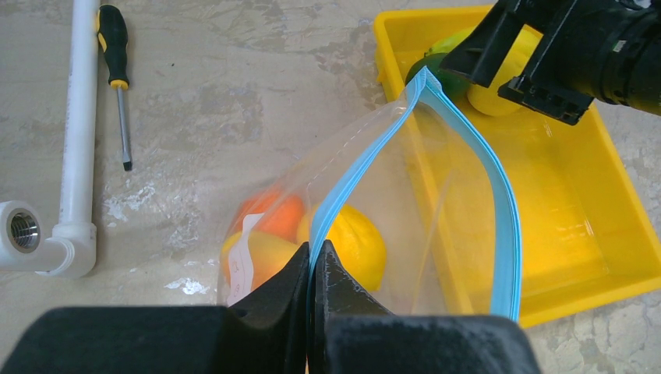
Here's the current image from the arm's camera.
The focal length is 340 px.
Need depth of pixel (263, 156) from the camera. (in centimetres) 38.8
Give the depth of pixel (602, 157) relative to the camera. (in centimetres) 38.9
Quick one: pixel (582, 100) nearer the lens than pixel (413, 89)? nope
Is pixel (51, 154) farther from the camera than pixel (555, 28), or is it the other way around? pixel (51, 154)
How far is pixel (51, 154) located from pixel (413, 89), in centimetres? 38.9
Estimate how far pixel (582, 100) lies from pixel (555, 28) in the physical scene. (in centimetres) 7.2
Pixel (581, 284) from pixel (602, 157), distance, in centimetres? 15.2
